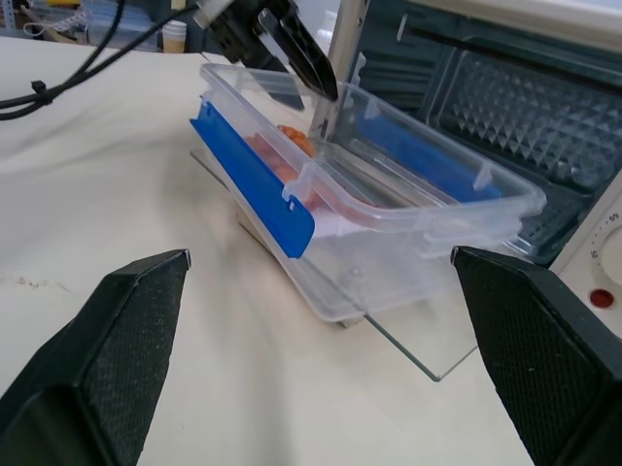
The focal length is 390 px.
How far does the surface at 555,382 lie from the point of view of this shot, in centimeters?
6.3
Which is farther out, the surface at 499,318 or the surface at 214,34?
surface at 214,34
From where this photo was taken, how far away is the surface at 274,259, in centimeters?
27.0
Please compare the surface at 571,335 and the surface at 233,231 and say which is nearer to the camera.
surface at 571,335
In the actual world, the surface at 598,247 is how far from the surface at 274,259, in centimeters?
21.3
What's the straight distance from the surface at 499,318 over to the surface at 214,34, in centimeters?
27.6
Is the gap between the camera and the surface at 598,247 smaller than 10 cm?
No
